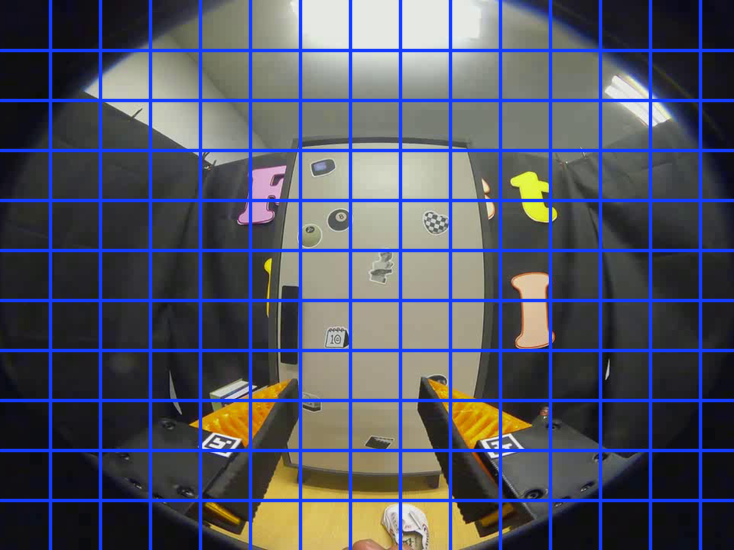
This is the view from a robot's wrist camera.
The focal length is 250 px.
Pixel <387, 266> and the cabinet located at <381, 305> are 73 mm apart.
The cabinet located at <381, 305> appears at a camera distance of 400 mm.
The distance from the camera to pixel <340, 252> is 420 mm.
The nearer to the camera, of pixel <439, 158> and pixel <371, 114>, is pixel <439, 158>.
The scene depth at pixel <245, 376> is 820 mm.
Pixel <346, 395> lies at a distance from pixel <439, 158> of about 534 mm.
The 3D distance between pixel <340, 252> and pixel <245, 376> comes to 765 mm.
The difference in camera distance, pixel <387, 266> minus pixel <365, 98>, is -1470 mm.
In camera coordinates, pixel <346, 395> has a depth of 386 mm.
